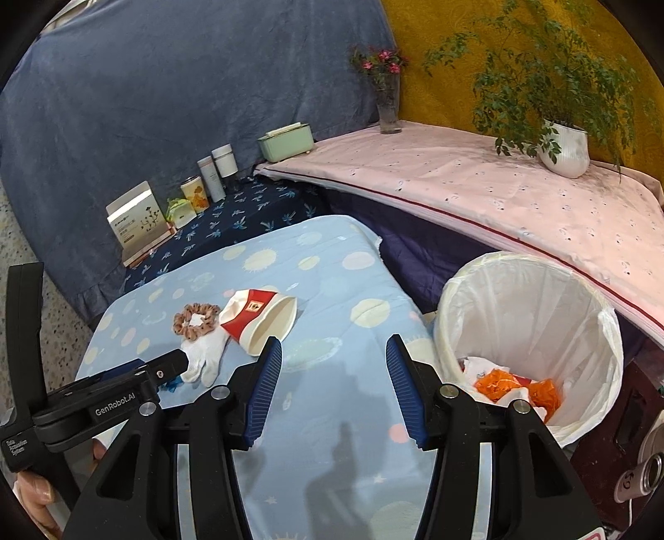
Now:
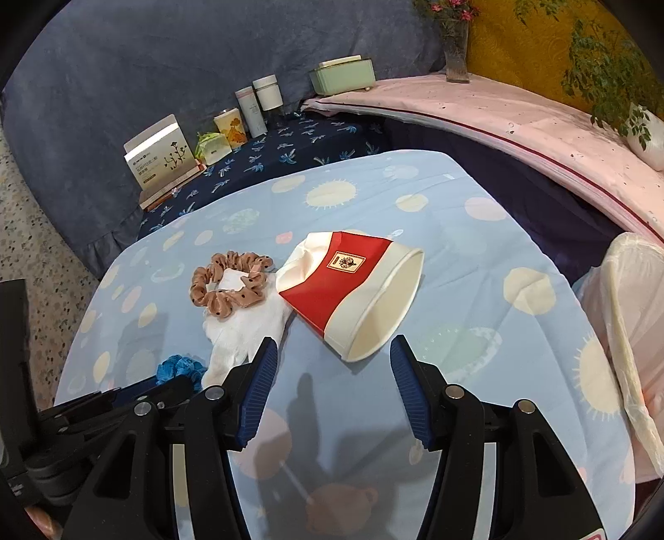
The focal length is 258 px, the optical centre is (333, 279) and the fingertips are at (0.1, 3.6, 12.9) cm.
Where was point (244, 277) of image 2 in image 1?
[202, 318]
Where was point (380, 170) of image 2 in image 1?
[296, 238]
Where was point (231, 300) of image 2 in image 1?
[196, 330]
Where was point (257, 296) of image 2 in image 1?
[210, 328]
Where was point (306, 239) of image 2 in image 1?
[236, 294]
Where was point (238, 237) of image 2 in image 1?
[201, 293]
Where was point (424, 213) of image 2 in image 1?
[314, 269]
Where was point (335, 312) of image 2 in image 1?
[242, 333]
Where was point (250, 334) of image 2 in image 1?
[206, 348]
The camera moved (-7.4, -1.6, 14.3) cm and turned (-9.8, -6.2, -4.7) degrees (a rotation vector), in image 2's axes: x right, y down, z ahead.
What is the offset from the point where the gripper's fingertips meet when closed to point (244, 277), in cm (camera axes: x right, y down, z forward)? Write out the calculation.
In image 1: (202, 318)
Lens distortion: too large to triangulate
Estimated depth ≈ 18.1 cm
Right of the camera ≈ -6.6 cm
Down from the camera ≈ -0.1 cm
From the fingertips = (right, down, depth) - fingertips = (-6.6, -0.1, 18.1) - (0.1, 3.6, 12.9) = (-6.7, -3.7, 5.2) cm
Between the fingers? no
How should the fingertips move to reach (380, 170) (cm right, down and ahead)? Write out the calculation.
In image 1: (296, 238)
Lens distortion: too large to triangulate
Estimated depth ≈ 31.9 cm
Right of the camera ≈ 6.3 cm
Down from the camera ≈ -14.5 cm
From the fingertips = (right, down, depth) - fingertips = (6.3, -14.5, 31.9) - (0.1, 3.6, 12.9) = (6.2, -18.1, 19.0) cm
Between the fingers? no
